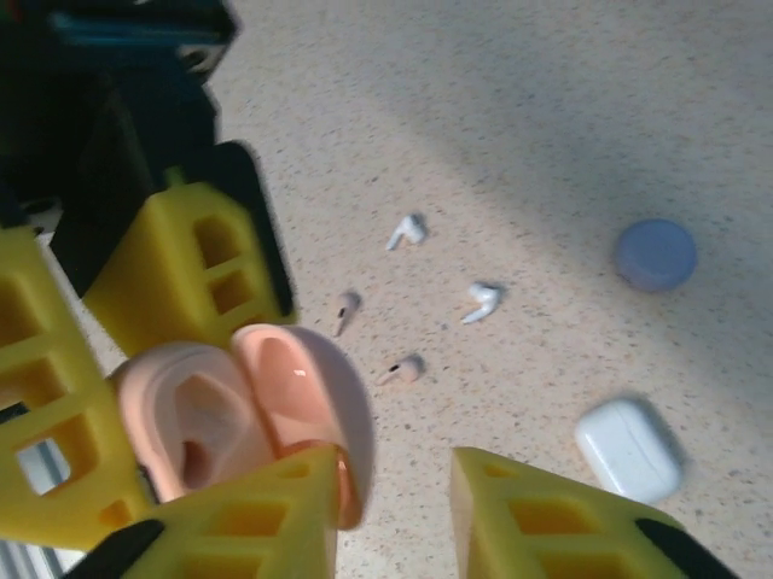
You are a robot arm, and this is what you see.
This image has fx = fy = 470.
[request] If this photo were rotated 90 degrees clockwise, would the open pale-pink charging case seen at (193, 423) end up nearer the top or bottom?
[A] top
[B] bottom
[reply] A
[request] Of the two upright gridlines in a rule-of-thirds overlay, which one, left or right, is more distant from the closed white rounded case seen at (628, 448)?
[A] left
[B] right
[reply] A
